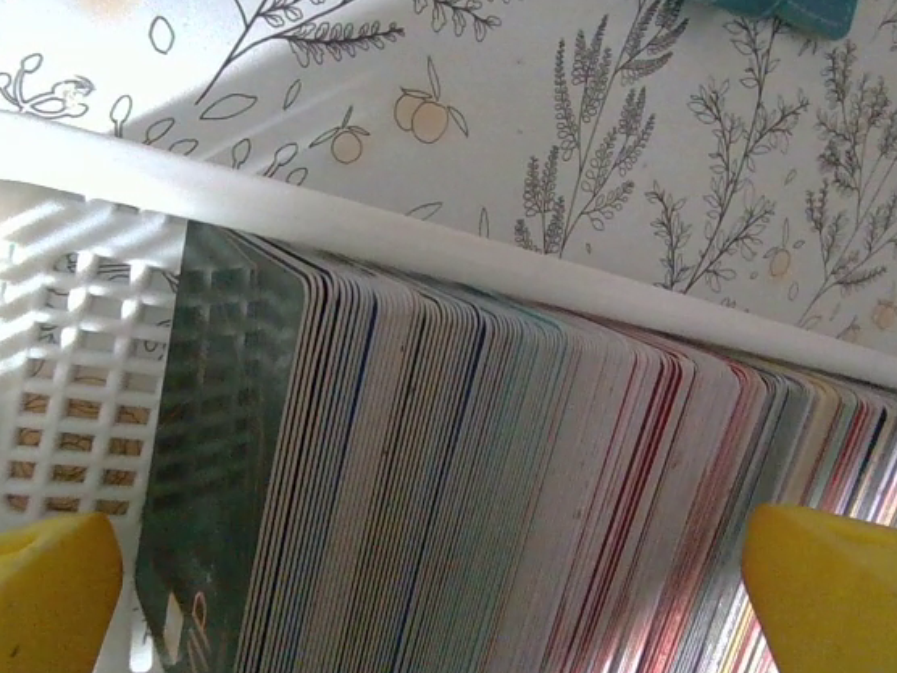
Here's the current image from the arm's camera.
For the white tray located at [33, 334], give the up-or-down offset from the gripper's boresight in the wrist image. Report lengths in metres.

up 0.014 meters

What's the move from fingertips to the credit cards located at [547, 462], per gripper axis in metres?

right 0.020 meters; up 0.000 meters; forward 0.017 meters

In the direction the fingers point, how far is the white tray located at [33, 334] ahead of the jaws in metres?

around 0.039 meters

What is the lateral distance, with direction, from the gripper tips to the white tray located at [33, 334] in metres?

left 0.077 meters

